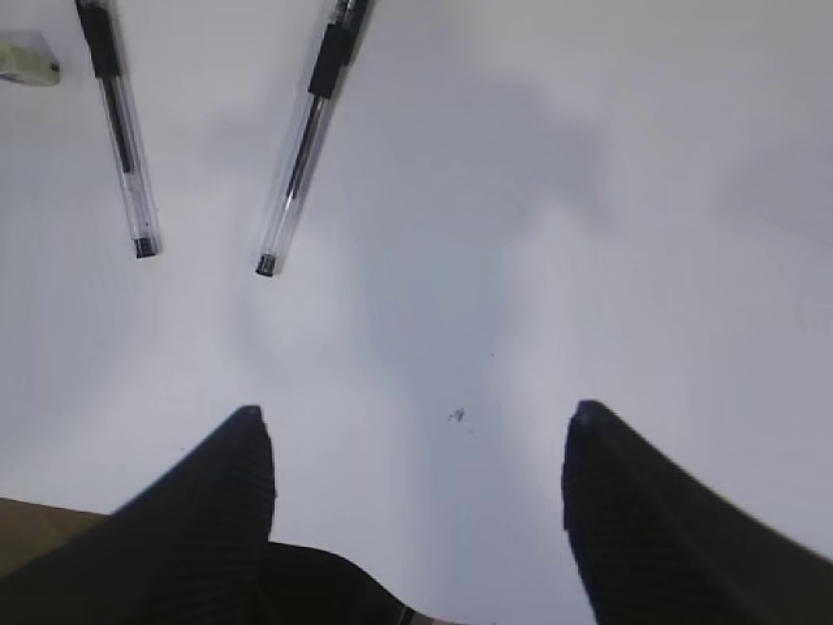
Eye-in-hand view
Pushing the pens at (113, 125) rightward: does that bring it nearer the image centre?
yes

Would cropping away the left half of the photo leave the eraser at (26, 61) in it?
no

